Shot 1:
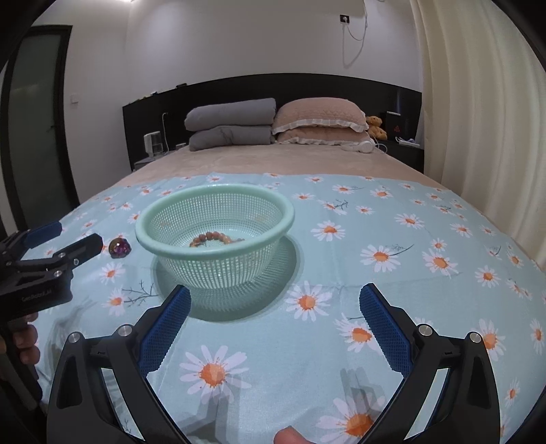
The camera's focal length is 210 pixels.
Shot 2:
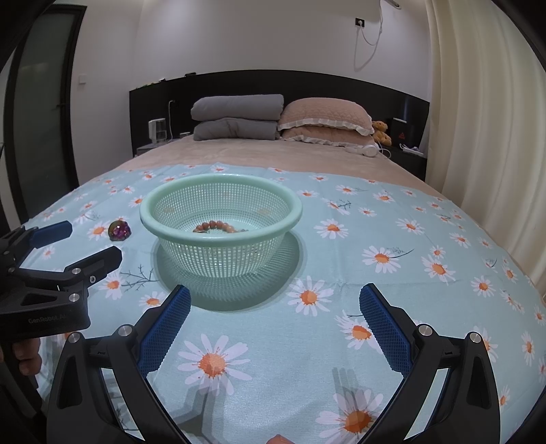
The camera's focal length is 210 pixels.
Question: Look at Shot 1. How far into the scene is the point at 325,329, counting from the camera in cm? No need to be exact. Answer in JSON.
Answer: {"estimate_cm": 19}

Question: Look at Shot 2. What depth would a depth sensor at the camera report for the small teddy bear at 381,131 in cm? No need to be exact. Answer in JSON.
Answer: {"estimate_cm": 145}

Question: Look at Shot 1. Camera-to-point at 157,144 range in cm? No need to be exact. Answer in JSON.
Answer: {"estimate_cm": 156}

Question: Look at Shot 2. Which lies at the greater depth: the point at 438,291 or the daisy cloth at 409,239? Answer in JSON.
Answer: {"estimate": "daisy cloth at 409,239"}

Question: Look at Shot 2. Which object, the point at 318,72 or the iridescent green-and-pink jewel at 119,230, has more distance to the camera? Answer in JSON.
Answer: {"estimate": "point at 318,72"}

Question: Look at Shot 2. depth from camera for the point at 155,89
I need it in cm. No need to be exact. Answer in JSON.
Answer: {"estimate_cm": 151}

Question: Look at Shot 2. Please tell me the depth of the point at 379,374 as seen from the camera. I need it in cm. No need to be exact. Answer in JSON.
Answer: {"estimate_cm": 14}

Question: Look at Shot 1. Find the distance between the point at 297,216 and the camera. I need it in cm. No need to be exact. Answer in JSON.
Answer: {"estimate_cm": 39}

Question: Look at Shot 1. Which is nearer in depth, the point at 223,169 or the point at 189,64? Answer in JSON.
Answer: {"estimate": "point at 223,169"}

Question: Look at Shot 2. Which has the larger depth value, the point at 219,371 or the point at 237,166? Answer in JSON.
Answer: {"estimate": "point at 237,166"}

